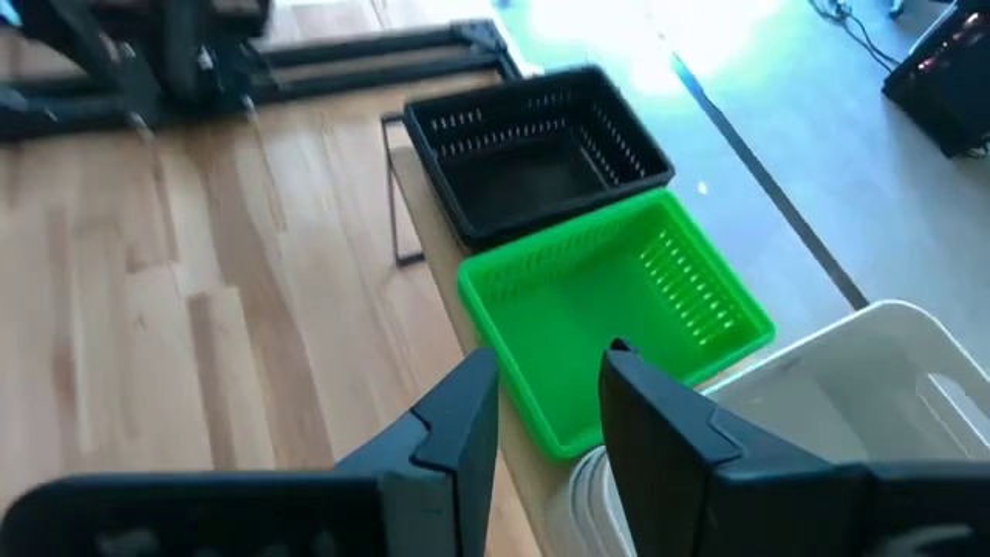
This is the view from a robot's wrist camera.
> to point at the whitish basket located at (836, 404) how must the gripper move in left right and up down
right 181 mm, down 112 mm
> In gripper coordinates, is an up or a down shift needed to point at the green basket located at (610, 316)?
down
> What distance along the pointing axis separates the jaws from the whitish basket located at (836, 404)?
147 mm
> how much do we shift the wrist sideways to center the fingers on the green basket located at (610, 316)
right 63 mm
